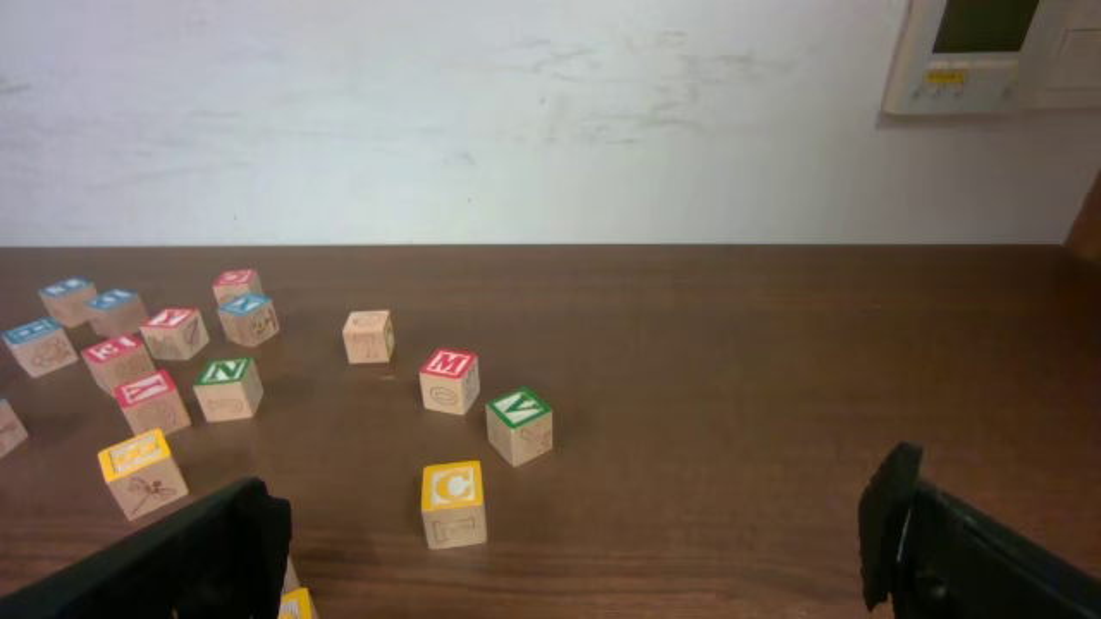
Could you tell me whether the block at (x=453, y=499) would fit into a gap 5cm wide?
yes

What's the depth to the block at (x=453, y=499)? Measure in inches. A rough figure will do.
11in

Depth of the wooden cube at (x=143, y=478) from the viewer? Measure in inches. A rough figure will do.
12in

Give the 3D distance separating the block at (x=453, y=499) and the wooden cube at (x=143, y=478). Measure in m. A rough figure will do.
0.17m

